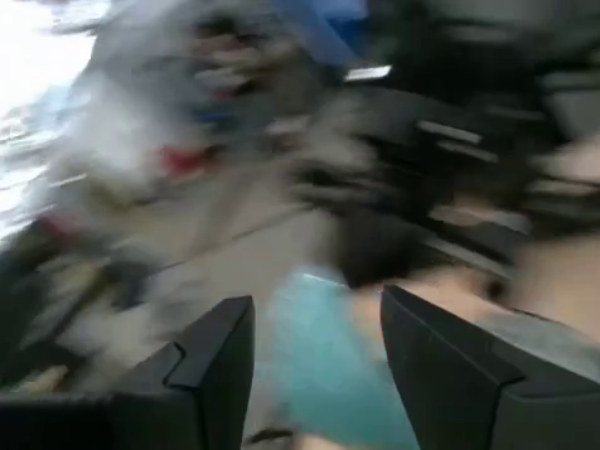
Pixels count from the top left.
camera-to-pixel 42,304 distance (feet): 8.6
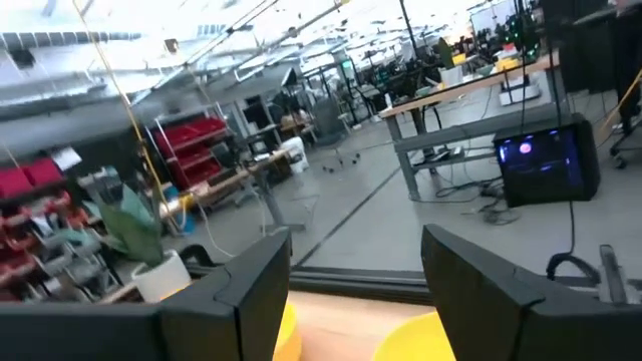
camera-to-pixel 266,251 distance (feet): 0.3
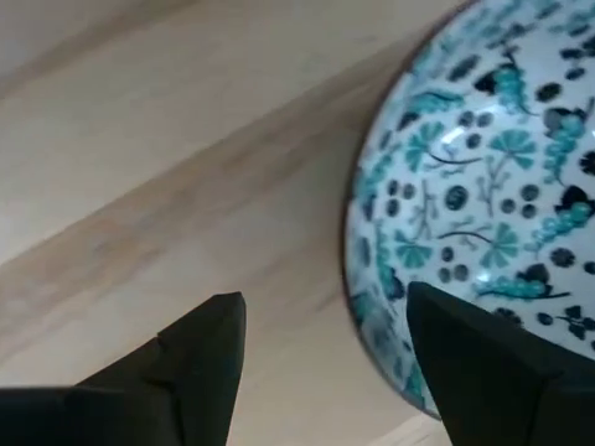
camera-to-pixel 36,292 distance (feet): 0.4
